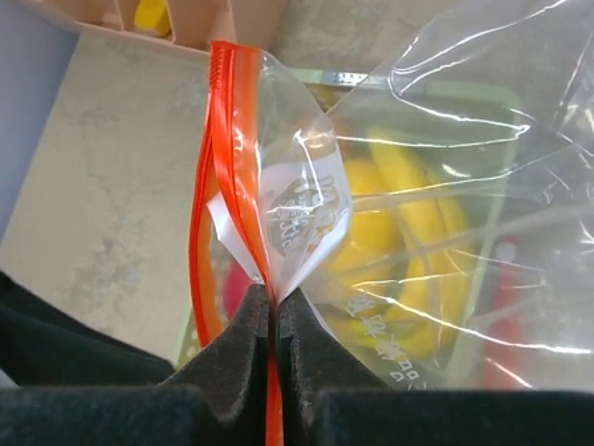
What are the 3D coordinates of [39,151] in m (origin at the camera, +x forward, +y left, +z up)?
(0.656, 0.330, 0.091)

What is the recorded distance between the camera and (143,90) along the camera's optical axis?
23.14 inches

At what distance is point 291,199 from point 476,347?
30.3 cm

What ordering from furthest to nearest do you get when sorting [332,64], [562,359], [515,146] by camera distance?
[332,64], [515,146], [562,359]

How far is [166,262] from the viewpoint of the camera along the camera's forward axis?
0.534m

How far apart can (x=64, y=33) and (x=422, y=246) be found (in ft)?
1.823

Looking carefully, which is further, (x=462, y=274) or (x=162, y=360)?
(x=462, y=274)

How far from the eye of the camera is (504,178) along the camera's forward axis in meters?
0.393

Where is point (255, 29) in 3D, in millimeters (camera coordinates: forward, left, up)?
(492, 39, 181)

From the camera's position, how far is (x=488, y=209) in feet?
1.288

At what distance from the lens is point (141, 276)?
1.792 feet

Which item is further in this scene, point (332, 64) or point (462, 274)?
point (332, 64)

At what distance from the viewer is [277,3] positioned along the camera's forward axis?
506mm

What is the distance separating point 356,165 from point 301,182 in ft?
0.979

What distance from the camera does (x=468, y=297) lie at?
387 millimetres

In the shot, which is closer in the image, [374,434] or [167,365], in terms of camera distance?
[374,434]

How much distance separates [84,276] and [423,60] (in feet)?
1.393

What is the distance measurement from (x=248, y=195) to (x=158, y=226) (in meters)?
0.443

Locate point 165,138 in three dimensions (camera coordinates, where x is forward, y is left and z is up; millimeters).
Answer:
(562, 143, 91)

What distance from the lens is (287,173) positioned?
0.127 metres

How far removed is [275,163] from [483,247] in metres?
0.302

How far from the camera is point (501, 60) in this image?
419 mm

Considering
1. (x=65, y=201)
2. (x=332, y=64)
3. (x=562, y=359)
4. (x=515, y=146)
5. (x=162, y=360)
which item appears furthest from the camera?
(x=65, y=201)
